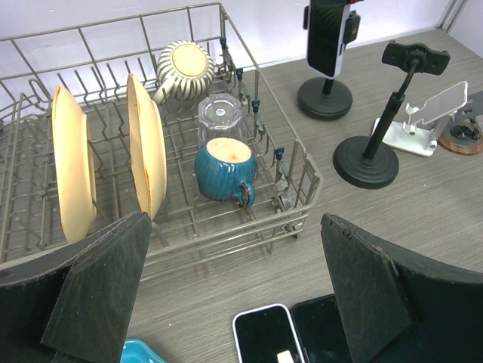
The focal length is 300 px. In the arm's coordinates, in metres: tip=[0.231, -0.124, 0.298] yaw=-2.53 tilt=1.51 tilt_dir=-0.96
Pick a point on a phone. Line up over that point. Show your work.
Phone: pixel (264, 330)
Where the gripper would land: (244, 327)
Offset right in the picture ≈ 0.024 m
Offset up in the picture ≈ -0.004 m
Picture right, in the arm's axes = (cos(yaw), sin(yaw)) = (cos(-2.53), sin(-2.53)) = (-0.819, -0.574)
Picture up, in the arm's axes = (-sin(yaw), cos(yaw)) = (0.574, -0.819)
Move = offset right * picture right + offset up * picture up = 0.024 * (-0.819, -0.574) + (-0.004) * (0.574, -0.819) = (-0.022, -0.011) m
New position = tip + move = (0.231, -0.124) + (-0.022, -0.011) = (0.209, -0.135) m
Length of the move = sqrt((-0.022)^2 + (-0.011)^2) = 0.025 m
Lined up to begin with (within 0.02 m)? 0.025 >= 0.02, so no
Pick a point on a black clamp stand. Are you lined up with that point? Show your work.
Black clamp stand: pixel (366, 162)
Where the gripper would land: (244, 327)
Offset right in the picture ≈ 0.213 m
Offset up in the picture ≈ 0.253 m
Picture right, in the arm's axes = (cos(yaw), sin(yaw)) = (cos(-2.53), sin(-2.53)) = (-0.819, -0.574)
Picture up, in the arm's axes = (-sin(yaw), cos(yaw)) = (0.574, -0.819)
Move = offset right * picture right + offset up * picture up = 0.213 * (-0.819, -0.574) + 0.253 * (0.574, -0.819) = (-0.029, -0.329) m
New position = tip + move = (0.231, -0.124) + (-0.029, -0.329) = (0.202, -0.453) m
Length of the move = sqrt((-0.029)^2 + (-0.329)^2) = 0.330 m
Lined up (within 0.02 m)? 0.330 >= 0.02, so no
